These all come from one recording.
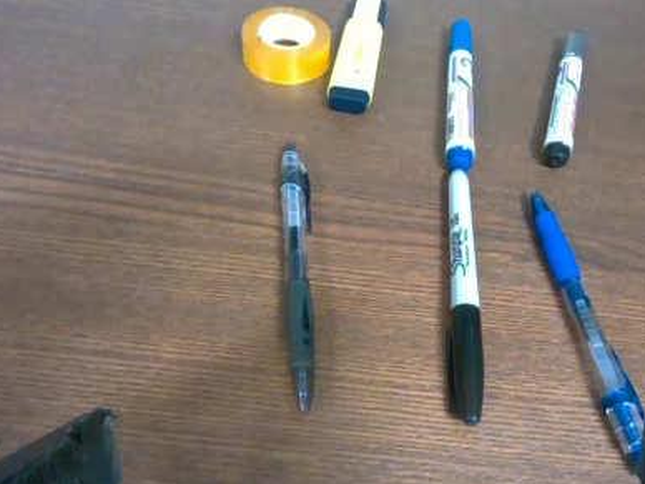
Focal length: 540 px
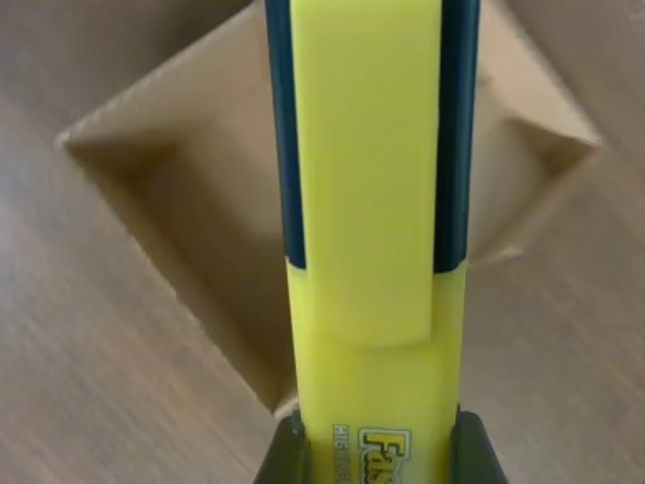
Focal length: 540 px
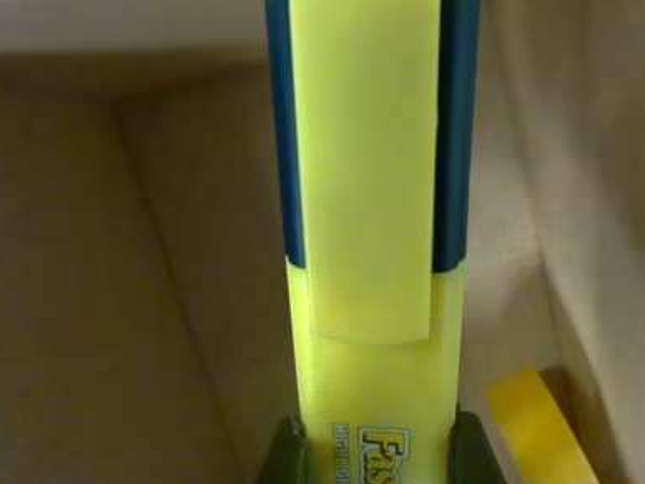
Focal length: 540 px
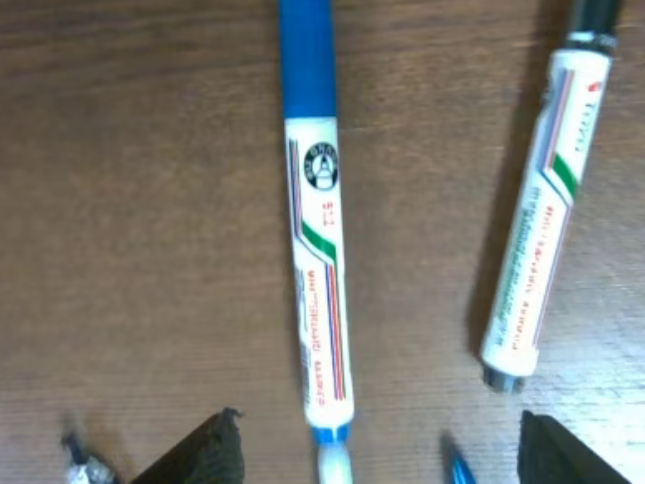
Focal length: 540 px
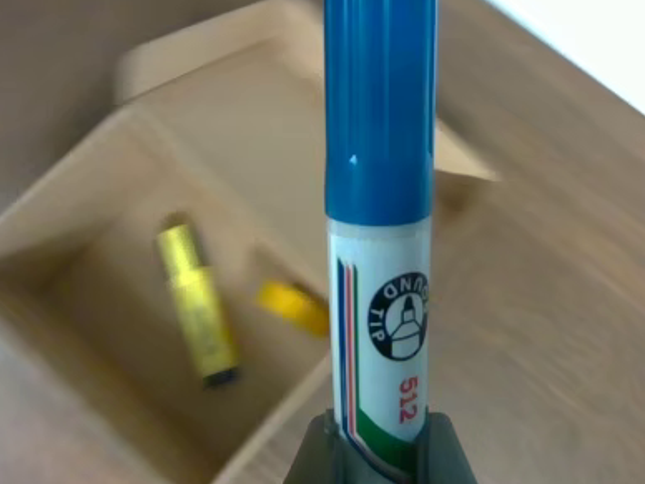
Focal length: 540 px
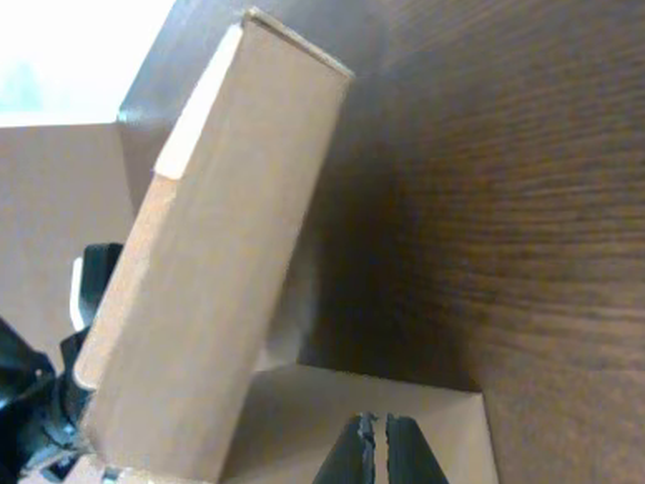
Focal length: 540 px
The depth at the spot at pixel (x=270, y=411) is 22.1 cm.
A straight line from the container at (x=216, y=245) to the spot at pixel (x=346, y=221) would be 12.1 cm long.
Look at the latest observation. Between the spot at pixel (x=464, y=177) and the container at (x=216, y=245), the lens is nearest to the container at (x=216, y=245).
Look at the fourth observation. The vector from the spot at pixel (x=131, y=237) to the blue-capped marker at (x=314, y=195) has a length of 6.6 cm.
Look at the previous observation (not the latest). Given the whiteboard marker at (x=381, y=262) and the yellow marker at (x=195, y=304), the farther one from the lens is the yellow marker.
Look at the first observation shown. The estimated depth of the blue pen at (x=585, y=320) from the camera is 23.1 cm.
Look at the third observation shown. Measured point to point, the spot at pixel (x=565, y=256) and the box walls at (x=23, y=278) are 14.6 cm apart.
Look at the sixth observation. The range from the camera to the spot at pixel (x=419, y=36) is 19.4 cm.
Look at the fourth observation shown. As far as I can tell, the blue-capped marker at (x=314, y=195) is 15.5 cm from the camera.
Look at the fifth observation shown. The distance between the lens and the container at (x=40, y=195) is 33.3 cm.
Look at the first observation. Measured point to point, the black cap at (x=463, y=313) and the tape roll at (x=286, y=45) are 20.2 cm apart.
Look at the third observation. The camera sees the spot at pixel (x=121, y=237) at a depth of 17.6 cm.
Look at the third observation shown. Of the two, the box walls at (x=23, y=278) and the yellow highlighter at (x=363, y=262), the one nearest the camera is the yellow highlighter.
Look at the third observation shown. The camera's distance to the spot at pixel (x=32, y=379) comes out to 12.6 cm.
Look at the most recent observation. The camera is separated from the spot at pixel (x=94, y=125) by 94.5 cm.
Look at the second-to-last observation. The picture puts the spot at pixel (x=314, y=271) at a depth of 32.2 cm.
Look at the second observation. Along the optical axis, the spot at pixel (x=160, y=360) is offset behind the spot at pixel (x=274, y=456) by 32.4 cm.
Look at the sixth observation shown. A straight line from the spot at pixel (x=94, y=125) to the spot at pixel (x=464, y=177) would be 89.0 cm long.
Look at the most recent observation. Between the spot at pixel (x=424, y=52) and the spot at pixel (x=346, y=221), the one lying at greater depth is the spot at pixel (x=346, y=221).
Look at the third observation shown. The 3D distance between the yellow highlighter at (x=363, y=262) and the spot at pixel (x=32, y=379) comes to 9.3 cm.
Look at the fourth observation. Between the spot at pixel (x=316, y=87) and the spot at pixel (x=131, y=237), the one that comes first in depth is the spot at pixel (x=316, y=87).
